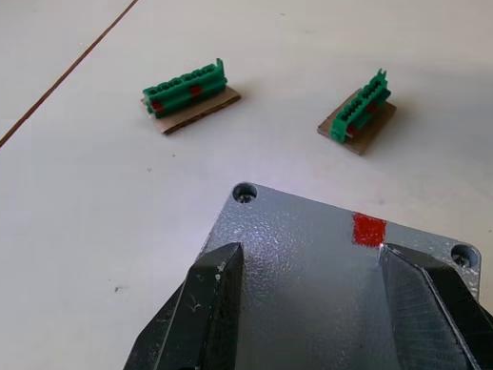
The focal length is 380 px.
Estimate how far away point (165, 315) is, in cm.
6.8
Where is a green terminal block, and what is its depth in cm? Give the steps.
Location: (174, 94)
Edge pixels: (146, 105), (224, 74)
Size in the image = sqrt((224 - 146)^2 + (105 - 74)^2) = 84 px
Physical size ≈ 4.7 cm
Distance from the camera = focal length * physical size / size in the image = 380 * 4.7 / 84 = 21.3 cm
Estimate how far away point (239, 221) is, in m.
0.109
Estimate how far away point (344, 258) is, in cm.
10.4
